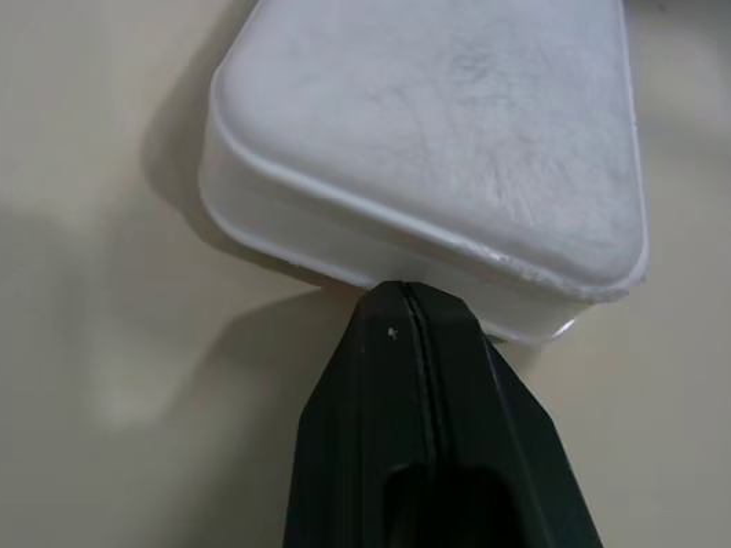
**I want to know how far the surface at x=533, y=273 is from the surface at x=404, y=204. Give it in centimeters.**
approximately 2.4 cm

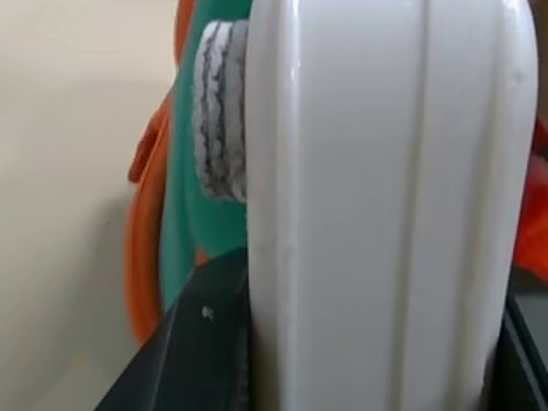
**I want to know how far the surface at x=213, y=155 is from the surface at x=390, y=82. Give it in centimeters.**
approximately 2.3 cm

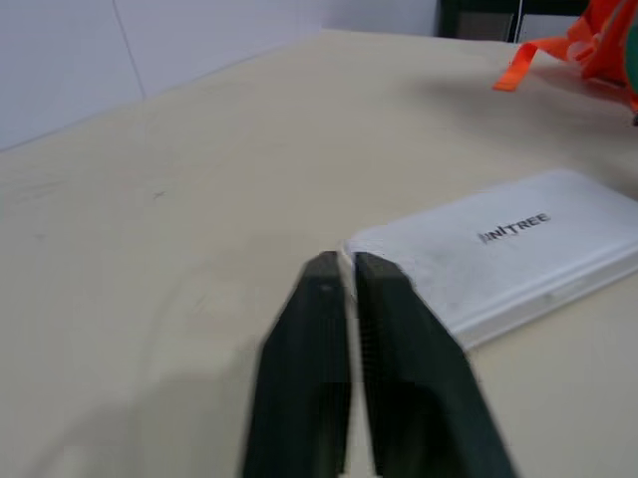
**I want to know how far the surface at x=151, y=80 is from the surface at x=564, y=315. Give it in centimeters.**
approximately 47.8 cm

